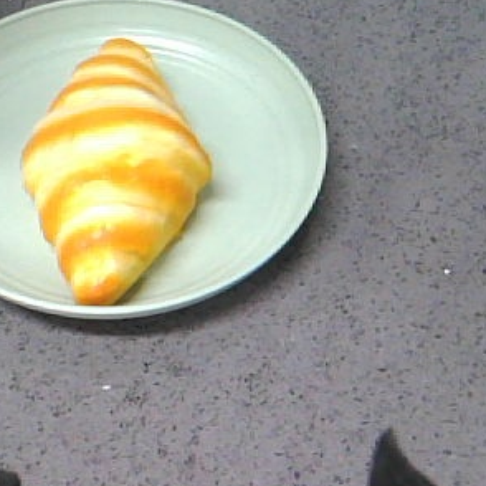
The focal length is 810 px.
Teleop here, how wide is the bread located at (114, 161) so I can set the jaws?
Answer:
about 0.074 meters
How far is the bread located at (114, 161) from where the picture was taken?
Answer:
about 0.334 meters
